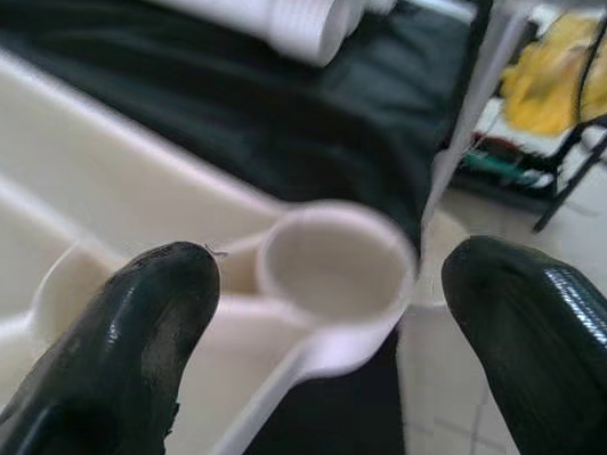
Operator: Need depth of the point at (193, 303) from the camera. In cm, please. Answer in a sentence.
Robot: The distance from the camera to the point at (193, 303) is 8.7 centimeters.
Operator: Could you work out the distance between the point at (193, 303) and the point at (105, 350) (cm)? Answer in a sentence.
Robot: The actual distance between the point at (193, 303) and the point at (105, 350) is close to 2.8 centimeters.
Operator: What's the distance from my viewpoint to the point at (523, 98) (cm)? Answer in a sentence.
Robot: The point at (523, 98) has a depth from the camera of 105.2 centimeters.
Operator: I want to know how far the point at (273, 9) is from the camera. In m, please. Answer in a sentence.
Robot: The distance between the lens and the point at (273, 9) is 0.272 meters.
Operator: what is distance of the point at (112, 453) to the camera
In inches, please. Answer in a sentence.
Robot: From the lens, the point at (112, 453) is about 2.3 inches away.
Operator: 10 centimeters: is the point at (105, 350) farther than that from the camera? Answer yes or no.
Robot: no
